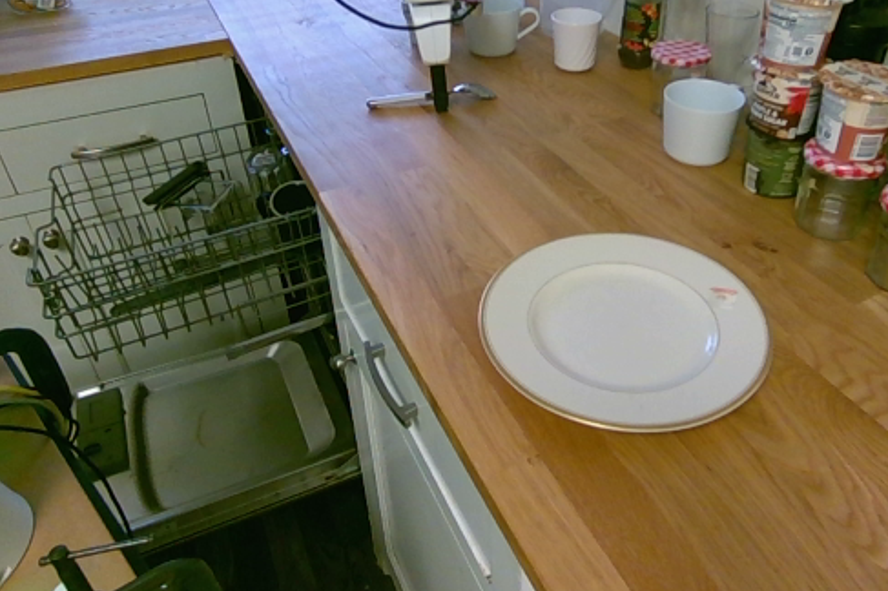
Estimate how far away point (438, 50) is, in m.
0.903
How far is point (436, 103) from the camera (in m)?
1.003
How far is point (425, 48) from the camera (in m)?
0.901
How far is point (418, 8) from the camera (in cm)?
88.7
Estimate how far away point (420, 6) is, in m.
0.889
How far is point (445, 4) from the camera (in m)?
0.890
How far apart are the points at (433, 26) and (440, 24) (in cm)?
1.0
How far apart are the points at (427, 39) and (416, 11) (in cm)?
3.6
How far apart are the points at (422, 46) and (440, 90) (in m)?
0.099
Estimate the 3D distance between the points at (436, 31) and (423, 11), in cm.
2.9
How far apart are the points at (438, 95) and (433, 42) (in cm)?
11.0
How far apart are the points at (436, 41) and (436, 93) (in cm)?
10.9
